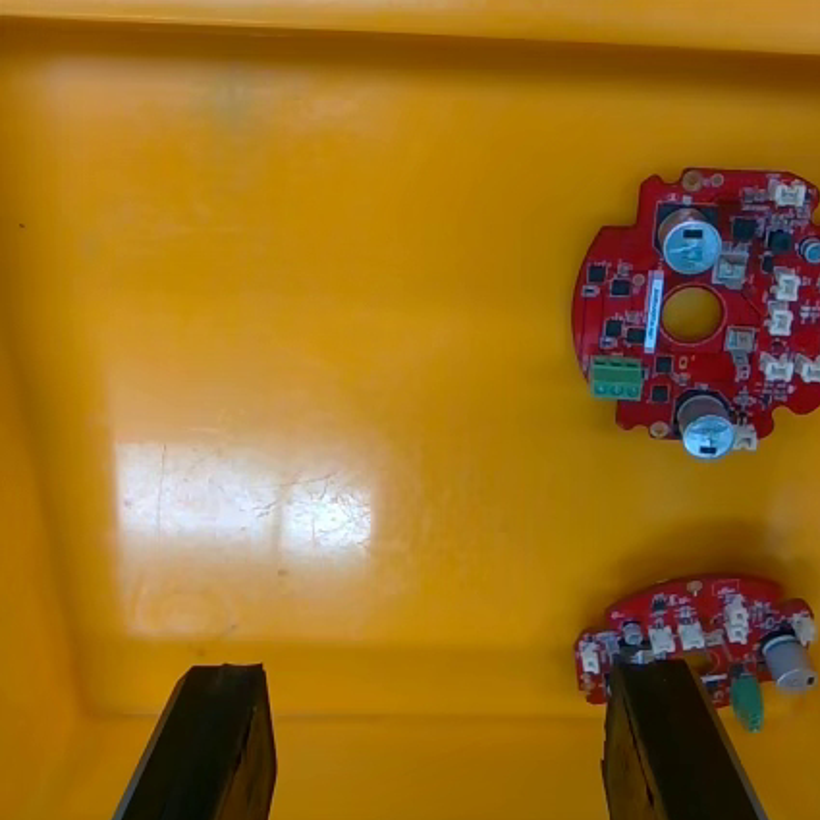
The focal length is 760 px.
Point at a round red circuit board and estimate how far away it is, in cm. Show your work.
Position in the image: (792, 305)
Edge pixels: (717, 399), (730, 170)
Apparent size = √((730 - 717)² + (399 - 170)²) = 229 px
Real size ≈ 7.4 cm
Distance = focal length · real size / apparent size = 760 · 7.4 / 229 = 24.6 cm
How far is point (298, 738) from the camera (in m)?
0.308
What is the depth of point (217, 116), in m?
0.218
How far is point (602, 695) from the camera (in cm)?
30.8
